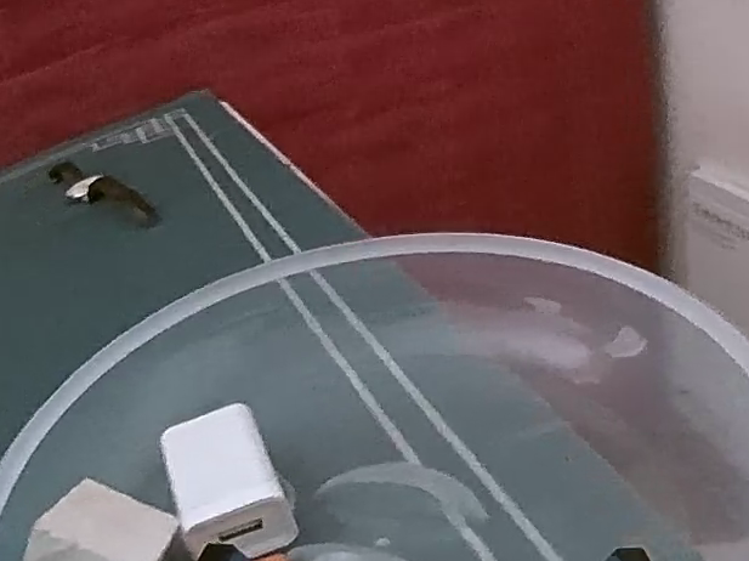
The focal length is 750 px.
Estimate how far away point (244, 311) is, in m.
0.261
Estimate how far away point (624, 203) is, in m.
0.894
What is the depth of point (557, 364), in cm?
24.9
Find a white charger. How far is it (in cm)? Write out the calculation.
Position in the image: (219, 464)
Edge pixels: (174, 504), (275, 470)
Size in the image = sqrt((275 - 174)^2 + (504 - 470)^2) = 107 px
Actual size ≈ 2.9 cm
Distance = focal length * actual size / size in the image = 750 * 2.9 / 107 = 20.3 cm
